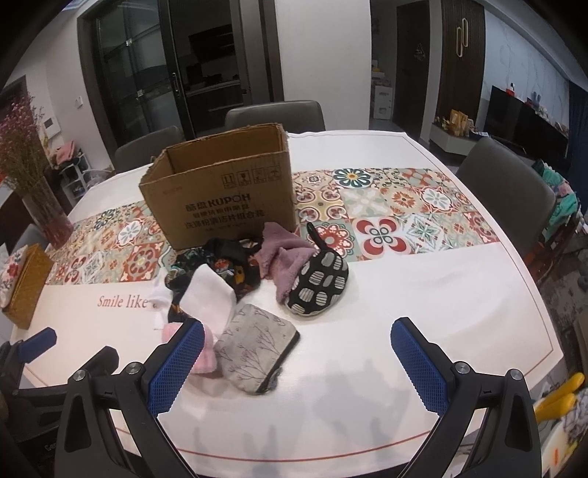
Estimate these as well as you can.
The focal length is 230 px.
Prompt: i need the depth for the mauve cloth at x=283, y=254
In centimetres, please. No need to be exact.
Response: It's about 31 centimetres away.

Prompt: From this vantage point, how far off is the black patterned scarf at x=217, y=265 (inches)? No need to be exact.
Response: Roughly 12 inches.

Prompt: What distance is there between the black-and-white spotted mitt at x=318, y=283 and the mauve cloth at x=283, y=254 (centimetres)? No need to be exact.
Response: Around 7 centimetres, point to point.

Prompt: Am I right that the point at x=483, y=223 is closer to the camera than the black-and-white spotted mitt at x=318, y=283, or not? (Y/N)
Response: N

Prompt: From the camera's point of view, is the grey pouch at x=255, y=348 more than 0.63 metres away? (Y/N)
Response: N

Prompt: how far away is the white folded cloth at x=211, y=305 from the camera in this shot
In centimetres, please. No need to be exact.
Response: It's 28 centimetres away.

